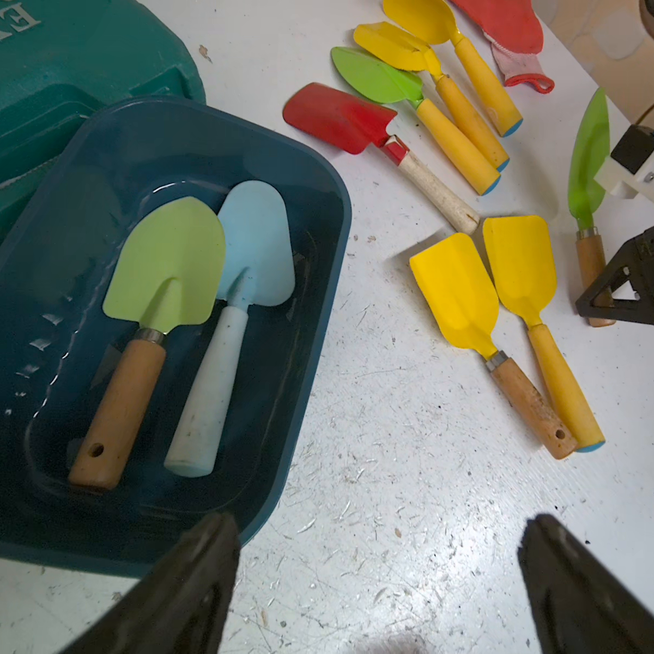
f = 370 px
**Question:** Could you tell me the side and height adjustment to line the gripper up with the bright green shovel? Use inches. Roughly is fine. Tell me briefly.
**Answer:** 7 inches right and 3 inches up, then it's aligned.

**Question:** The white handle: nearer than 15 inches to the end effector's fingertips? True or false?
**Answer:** true

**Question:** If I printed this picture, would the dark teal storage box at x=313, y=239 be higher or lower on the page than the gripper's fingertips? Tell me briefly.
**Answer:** The dark teal storage box at x=313, y=239 is higher in the picture.

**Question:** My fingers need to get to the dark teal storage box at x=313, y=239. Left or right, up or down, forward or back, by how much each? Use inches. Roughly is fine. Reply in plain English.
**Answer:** 2 inches left, 1 inch up and 9 inches forward in the hand's frame.

